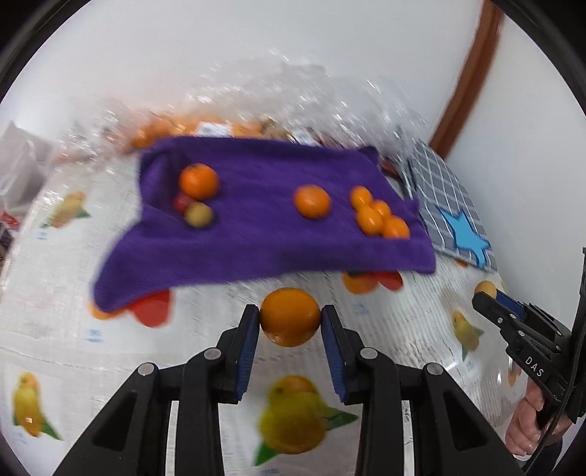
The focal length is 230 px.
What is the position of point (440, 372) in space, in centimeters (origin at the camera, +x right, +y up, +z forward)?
(5.6, -4.4, 6.1)

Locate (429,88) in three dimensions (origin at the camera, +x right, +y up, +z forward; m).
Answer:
(0.398, 0.468, 0.415)

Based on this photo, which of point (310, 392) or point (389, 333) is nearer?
point (310, 392)

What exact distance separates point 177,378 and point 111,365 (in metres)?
0.114

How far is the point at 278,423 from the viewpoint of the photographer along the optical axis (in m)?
0.126

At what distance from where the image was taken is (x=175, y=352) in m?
0.143

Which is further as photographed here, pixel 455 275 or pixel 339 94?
pixel 339 94

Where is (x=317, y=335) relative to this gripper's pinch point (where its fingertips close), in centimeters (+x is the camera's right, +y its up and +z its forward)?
(2.4, -3.5, 5.2)

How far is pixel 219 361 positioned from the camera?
0.241ft

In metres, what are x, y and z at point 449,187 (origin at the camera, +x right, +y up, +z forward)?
(0.368, 0.151, 0.404)

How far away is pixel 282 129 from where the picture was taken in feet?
1.158

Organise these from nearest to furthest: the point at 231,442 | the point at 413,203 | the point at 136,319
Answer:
the point at 231,442 < the point at 136,319 < the point at 413,203

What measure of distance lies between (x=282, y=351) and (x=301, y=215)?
0.159 meters

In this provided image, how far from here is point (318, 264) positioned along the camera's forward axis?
213 millimetres

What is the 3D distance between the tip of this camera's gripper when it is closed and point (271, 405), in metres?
0.076

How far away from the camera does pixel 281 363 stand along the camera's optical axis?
160 mm

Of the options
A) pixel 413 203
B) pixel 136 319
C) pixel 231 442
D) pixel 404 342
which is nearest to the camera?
pixel 231 442

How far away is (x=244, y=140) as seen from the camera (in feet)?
0.994

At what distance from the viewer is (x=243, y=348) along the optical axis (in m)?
0.084

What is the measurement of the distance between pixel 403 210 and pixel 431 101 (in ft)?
1.629

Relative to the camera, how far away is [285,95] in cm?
35.3

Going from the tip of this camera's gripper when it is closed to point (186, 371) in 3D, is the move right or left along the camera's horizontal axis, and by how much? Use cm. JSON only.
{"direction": "left", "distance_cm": 3.6}

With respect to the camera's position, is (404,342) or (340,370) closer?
(340,370)

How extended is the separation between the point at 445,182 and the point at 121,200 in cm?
60.5

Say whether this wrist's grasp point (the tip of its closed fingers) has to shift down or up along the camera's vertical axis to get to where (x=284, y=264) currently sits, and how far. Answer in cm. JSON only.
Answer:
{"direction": "up", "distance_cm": 2.5}

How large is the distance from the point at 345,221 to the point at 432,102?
0.563 metres

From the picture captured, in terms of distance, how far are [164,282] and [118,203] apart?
0.465 feet
